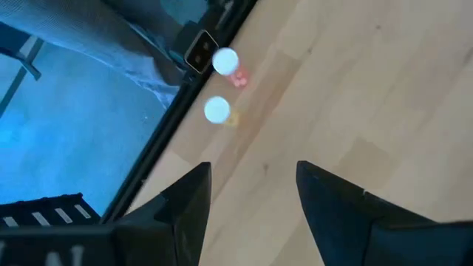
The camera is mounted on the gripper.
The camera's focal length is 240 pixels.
Q1. I need the width of the white cap near x=225, y=61. In centimeters, please. No need to be exact.
A1. 3

